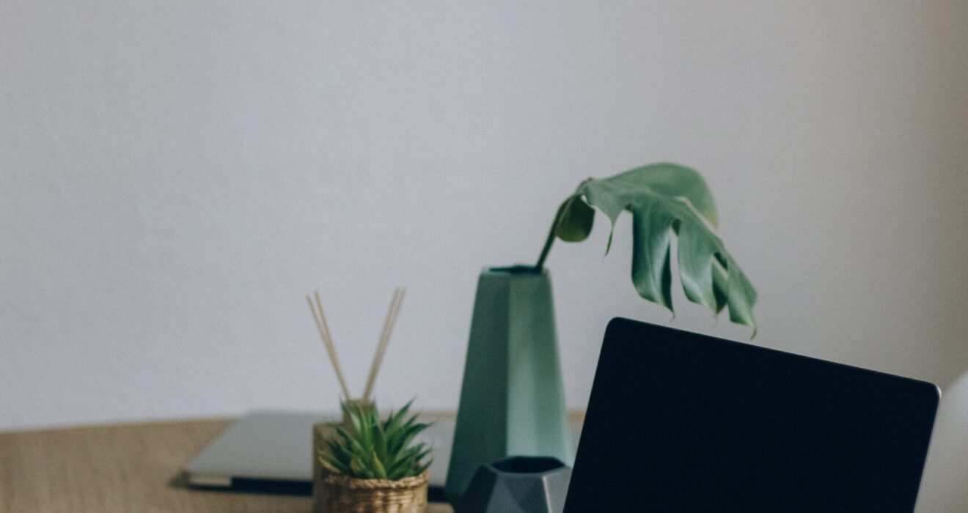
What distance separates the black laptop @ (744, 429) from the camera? roughly 986 mm
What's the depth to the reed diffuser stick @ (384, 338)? roughly 1342 mm
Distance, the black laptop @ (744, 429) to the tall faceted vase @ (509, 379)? roughly 285 mm
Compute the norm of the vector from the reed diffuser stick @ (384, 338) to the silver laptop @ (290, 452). roughly 149 mm
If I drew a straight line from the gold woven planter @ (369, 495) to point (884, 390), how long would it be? roughly 439 mm
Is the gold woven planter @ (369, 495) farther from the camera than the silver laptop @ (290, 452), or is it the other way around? the silver laptop
